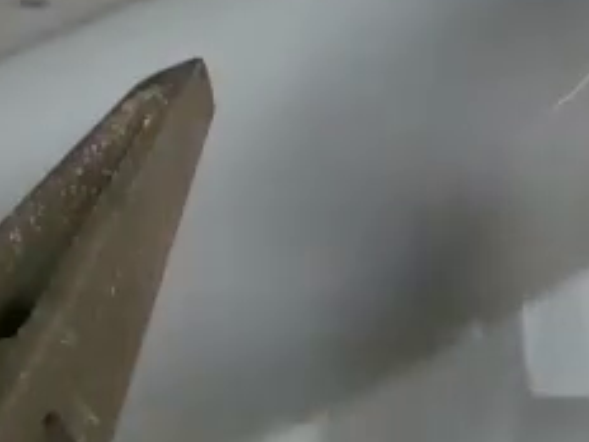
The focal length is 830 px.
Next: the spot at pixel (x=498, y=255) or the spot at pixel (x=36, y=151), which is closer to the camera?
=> the spot at pixel (x=498, y=255)
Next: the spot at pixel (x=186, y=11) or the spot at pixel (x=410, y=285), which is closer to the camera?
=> the spot at pixel (x=410, y=285)
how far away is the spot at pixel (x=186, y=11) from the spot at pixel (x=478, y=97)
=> approx. 106 millimeters
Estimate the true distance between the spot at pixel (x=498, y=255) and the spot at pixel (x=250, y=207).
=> approx. 71 millimeters
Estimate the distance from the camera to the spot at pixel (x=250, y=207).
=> approx. 240 millimeters
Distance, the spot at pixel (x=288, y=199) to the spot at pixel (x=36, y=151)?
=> approx. 83 millimeters
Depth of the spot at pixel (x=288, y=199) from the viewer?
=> approx. 239 millimeters
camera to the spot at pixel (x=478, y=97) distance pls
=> approx. 240 millimeters
